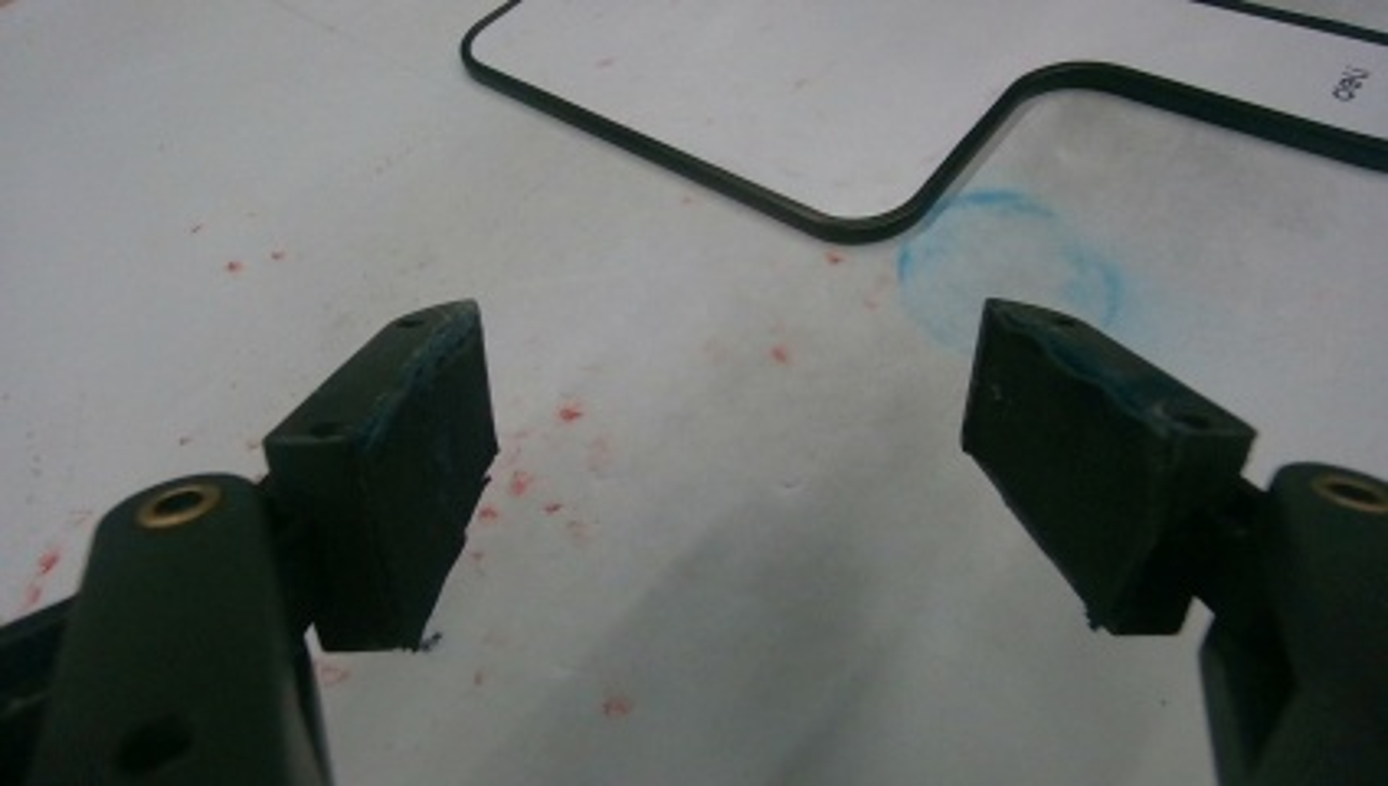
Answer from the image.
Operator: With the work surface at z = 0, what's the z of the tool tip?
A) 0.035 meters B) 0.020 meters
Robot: A) 0.035 meters
